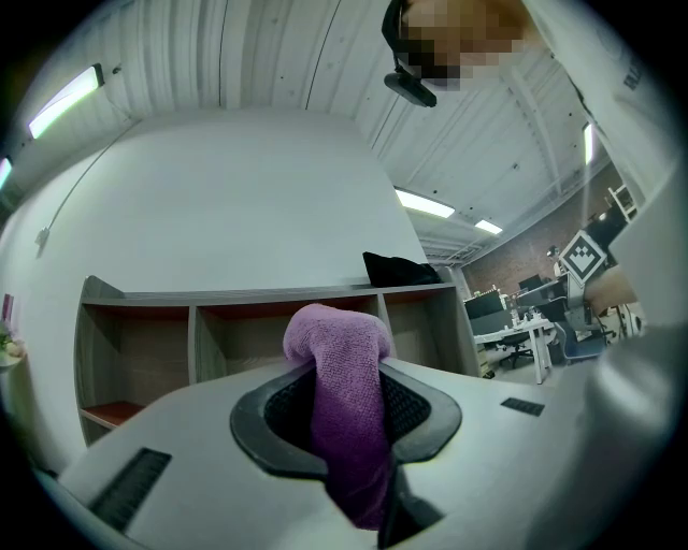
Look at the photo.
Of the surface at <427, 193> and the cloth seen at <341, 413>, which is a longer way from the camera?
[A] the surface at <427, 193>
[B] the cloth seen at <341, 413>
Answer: A
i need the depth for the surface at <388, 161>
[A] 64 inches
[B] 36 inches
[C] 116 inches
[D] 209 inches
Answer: A
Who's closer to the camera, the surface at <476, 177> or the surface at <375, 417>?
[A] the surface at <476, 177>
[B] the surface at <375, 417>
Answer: B
